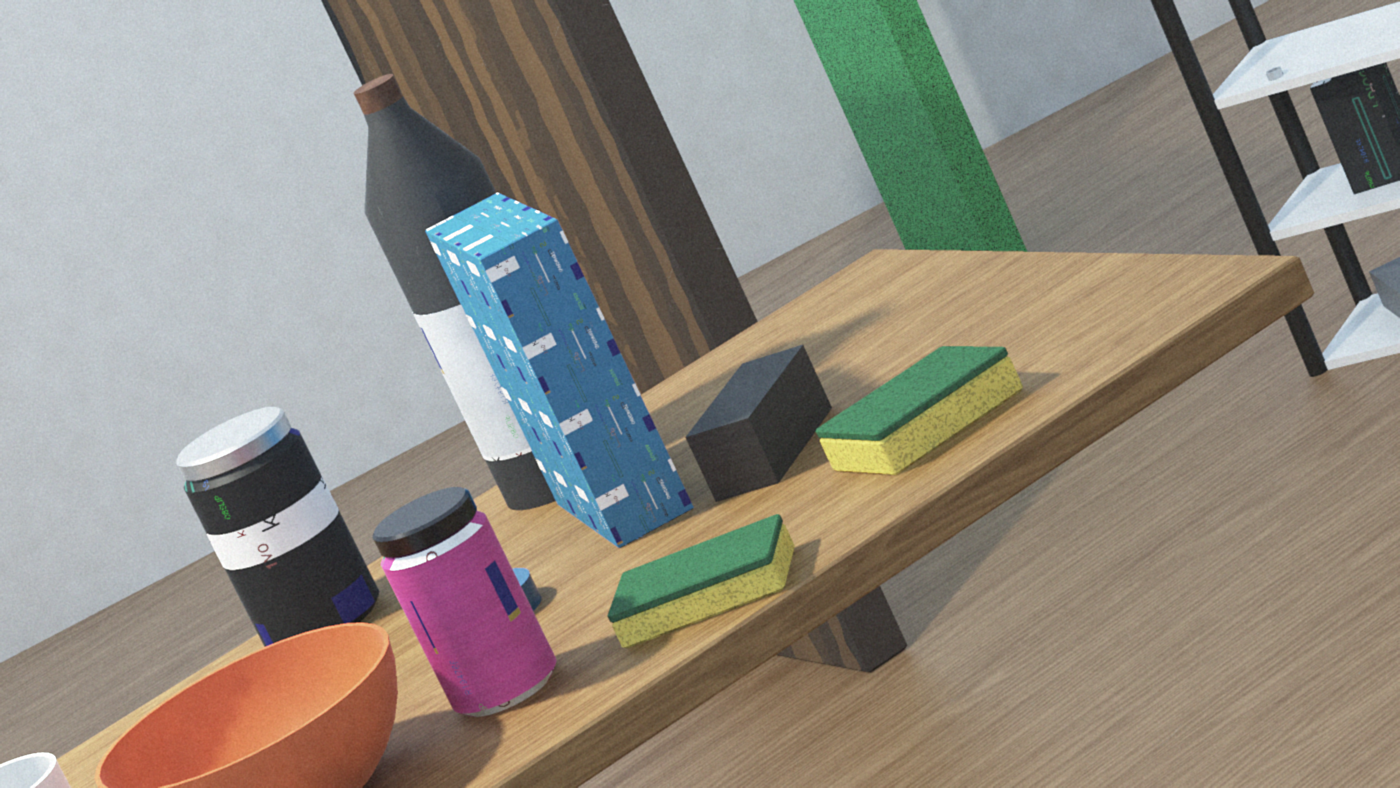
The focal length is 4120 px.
Prompt: How much distance lies between the sponge @ (919, 409) and the box @ (560, 368), point to point?
Response: about 0.8 feet

Prompt: Camera-to-jar @ (464, 602) range?
Response: about 8.1 feet

Prompt: Tell me how far into the scene point (347, 773) sits, measured from the camera.
Response: about 7.9 feet

Prompt: How far back from the lens is point (716, 712)?
Response: about 13.8 feet

Prompt: dist the block @ (759, 423) to the jar @ (464, 602)?
Response: about 1.0 feet

Prompt: Compute the depth of the block @ (759, 423) in camera coordinates.
Response: about 8.8 feet

Prompt: Say the depth of the box @ (560, 368).
Response: about 8.7 feet

